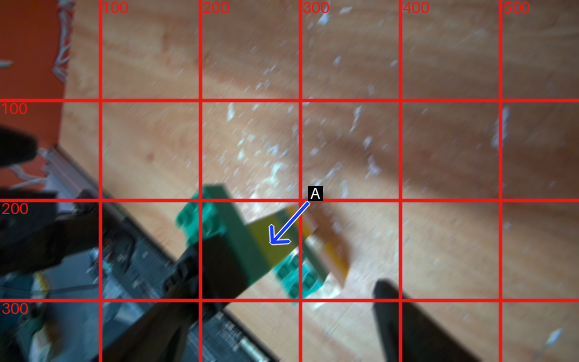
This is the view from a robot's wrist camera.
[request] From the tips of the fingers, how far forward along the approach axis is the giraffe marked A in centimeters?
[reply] 4.7 cm
